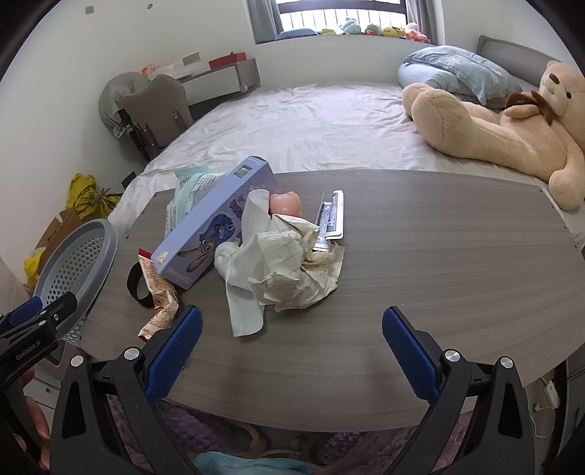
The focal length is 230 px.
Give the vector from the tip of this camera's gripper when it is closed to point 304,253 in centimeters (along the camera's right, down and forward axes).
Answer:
(0.8, -3.0, 3.8)

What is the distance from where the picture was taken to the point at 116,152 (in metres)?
1.186

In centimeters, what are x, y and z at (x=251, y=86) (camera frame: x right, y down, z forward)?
(-29.7, -113.9, 131.0)

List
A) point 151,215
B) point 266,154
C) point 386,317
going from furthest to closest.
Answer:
point 266,154, point 151,215, point 386,317

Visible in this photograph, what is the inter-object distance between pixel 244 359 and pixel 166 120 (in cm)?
142.5

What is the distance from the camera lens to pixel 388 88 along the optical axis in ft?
3.495

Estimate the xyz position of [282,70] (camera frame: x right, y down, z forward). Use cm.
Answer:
(-7.9, -130.5, 131.4)

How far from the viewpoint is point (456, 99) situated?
1.170 feet

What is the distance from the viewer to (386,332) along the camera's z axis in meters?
0.107

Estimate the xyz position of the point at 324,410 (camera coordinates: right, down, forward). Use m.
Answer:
(0.022, 0.118, 0.126)

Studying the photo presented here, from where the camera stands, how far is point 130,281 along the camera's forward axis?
0.216 m

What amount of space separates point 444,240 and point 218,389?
258 mm

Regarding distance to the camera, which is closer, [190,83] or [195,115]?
[190,83]

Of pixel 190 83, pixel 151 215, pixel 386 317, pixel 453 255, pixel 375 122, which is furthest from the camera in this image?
pixel 190 83

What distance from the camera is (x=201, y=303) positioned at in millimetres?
201

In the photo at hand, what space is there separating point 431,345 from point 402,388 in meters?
0.087

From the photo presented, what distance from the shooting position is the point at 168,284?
0.618ft

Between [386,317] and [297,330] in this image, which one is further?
[297,330]

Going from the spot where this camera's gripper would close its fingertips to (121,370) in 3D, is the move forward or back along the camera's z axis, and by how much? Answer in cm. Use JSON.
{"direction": "back", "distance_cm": 7.9}

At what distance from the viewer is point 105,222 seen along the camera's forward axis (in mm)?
307

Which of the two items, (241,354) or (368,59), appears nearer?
(241,354)

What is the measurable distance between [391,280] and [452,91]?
1.185 metres

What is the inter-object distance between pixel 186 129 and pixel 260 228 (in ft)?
4.328

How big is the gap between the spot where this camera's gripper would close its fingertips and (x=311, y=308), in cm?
5.8

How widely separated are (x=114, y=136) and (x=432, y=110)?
188.2 cm

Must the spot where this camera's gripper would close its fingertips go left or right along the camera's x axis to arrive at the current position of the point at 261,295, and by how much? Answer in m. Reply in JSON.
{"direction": "left", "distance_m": 0.024}

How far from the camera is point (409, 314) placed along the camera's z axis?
0.162 m
